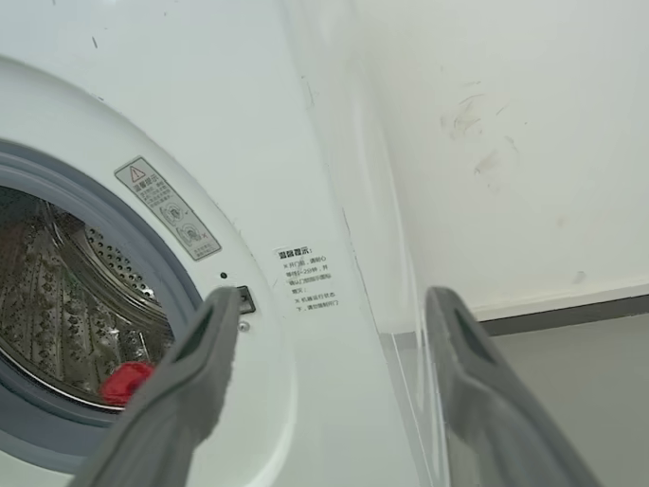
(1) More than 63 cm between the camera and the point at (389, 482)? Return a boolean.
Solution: False
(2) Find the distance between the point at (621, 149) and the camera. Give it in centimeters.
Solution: 82.2 cm.
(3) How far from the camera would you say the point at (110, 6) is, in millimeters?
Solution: 269 mm.
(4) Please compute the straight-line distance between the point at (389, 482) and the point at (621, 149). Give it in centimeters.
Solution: 73.6 cm.
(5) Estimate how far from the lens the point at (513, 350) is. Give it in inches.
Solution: 37.2 in.
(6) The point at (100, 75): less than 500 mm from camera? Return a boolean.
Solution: True
